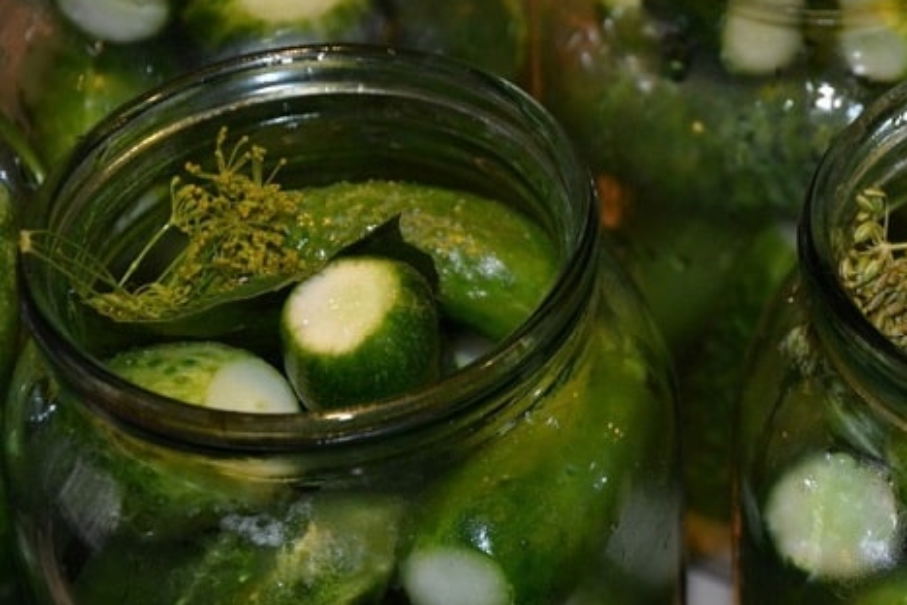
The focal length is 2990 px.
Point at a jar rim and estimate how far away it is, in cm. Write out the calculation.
Pixel: (293, 107)
Edges: (26, 266), (595, 200)
Apparent size = √((595 − 26)² + (266 − 200)²) = 573 px
True size ≈ 9.5 cm
Depth = focal length × true size / apparent size = 2990 × 9.5 / 573 = 49.6 cm
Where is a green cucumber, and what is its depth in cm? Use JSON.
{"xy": [535, 497], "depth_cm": 47.6}
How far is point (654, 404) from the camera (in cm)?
51.0
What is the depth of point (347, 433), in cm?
45.3
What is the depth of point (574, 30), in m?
0.59
